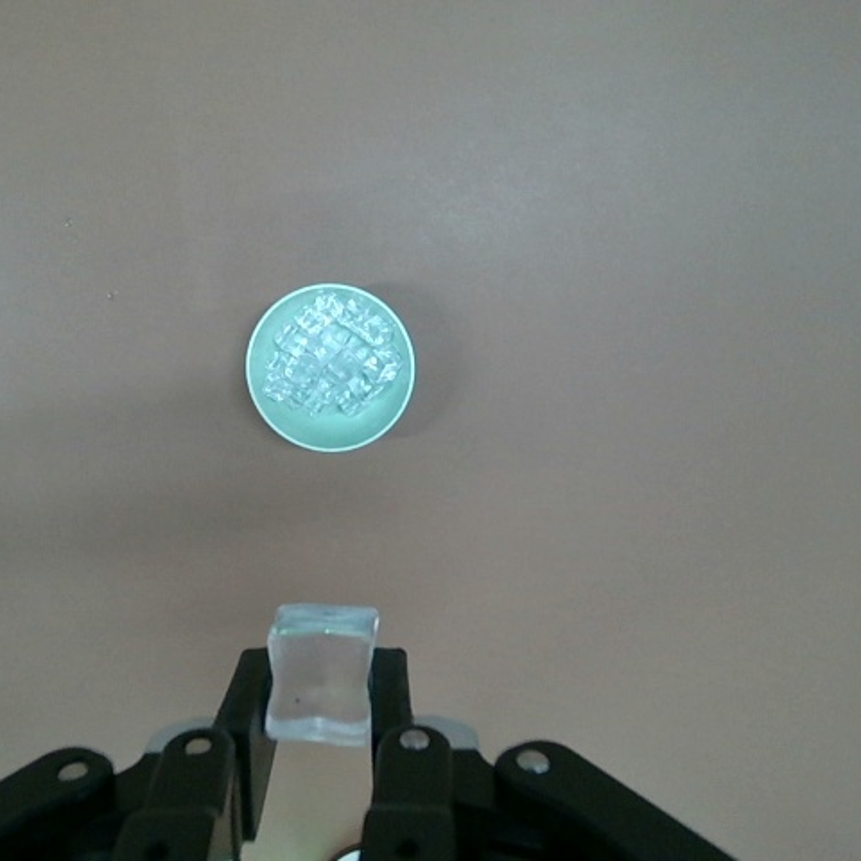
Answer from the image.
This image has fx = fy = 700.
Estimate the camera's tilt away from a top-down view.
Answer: around 14 degrees
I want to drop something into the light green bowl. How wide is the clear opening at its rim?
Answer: around 122 mm
